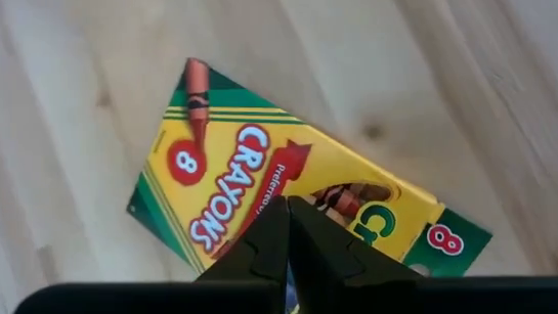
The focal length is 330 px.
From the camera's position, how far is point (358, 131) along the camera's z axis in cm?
11.2

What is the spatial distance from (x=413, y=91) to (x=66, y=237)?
17.5 centimetres

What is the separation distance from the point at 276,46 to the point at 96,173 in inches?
4.13

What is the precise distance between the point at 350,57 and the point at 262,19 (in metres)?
0.035

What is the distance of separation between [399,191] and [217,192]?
0.063 metres

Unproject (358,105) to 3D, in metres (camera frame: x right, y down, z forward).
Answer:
(0.026, -0.017, 0.112)

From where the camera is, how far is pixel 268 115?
11.8 cm

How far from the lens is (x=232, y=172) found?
4.76 inches

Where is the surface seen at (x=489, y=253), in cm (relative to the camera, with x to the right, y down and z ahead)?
(6.2, 2.9, 10.2)

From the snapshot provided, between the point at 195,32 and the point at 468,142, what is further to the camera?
the point at 195,32

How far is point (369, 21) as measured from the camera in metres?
0.109

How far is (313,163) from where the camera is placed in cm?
11.3

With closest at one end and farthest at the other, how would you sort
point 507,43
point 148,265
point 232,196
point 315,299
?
point 315,299
point 507,43
point 232,196
point 148,265

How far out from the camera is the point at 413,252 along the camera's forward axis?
0.343 ft

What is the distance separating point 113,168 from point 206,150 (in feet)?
0.188

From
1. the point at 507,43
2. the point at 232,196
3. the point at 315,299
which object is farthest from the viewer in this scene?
the point at 232,196

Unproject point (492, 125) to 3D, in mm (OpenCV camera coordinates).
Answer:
(61, -9, 99)

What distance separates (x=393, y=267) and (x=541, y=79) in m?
0.071

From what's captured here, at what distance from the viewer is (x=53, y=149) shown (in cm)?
16.6

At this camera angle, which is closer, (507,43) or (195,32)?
(507,43)

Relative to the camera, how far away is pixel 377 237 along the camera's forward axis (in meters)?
0.107

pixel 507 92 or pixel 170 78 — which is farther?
pixel 170 78

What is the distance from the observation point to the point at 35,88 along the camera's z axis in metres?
0.167
